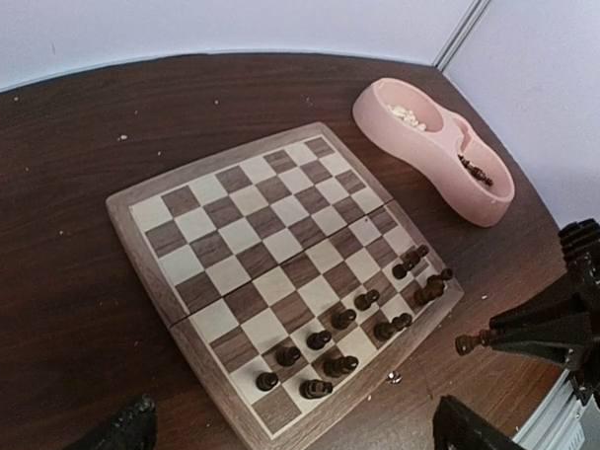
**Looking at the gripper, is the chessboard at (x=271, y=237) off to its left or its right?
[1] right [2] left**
2

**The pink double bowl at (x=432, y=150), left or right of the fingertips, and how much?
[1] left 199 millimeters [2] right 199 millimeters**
2

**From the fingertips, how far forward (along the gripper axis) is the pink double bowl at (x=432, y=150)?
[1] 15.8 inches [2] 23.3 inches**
1

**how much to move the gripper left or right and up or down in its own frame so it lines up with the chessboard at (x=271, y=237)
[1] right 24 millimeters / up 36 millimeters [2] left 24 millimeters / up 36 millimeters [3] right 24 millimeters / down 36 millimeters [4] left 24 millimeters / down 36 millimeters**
4

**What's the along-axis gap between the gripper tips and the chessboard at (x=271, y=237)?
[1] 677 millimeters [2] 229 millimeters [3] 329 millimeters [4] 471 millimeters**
2

